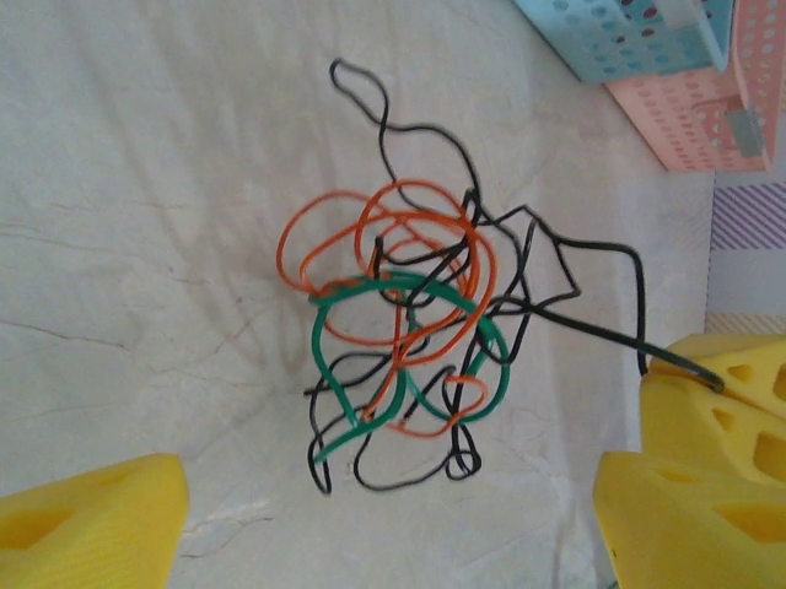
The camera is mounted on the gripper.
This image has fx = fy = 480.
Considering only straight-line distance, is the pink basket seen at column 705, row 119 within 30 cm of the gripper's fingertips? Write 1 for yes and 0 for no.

0

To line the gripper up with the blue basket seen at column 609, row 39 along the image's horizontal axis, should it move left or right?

right

